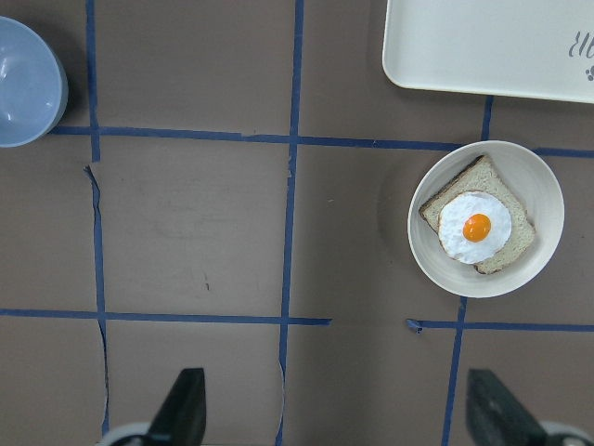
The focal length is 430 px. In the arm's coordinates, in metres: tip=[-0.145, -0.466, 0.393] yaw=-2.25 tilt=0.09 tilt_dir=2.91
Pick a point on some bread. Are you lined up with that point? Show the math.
Bread: pixel (479, 176)
Where the gripper would land: (297, 212)
Error right in the picture ≈ 0.225 m
Error up in the picture ≈ 0.046 m
Picture right, in the arm's axes = (cos(yaw), sin(yaw)) = (cos(-2.25), sin(-2.25)) = (-0.628, -0.778)
Picture up, in the arm's axes = (-sin(yaw), cos(yaw)) = (0.778, -0.628)
Move = error right × picture right + error up × picture up = 0.225 × (-0.628, -0.778) + 0.046 × (0.778, -0.628) = (-0.106, -0.204) m
New position = tip + move = (-0.145, -0.466) + (-0.106, -0.204) = (-0.251, -0.670) m
Distance to move = √((-0.106)² + (-0.204)²) = 0.230 m
Lined up (within 0.02 m)? 0.230 ≥ 0.02, so no
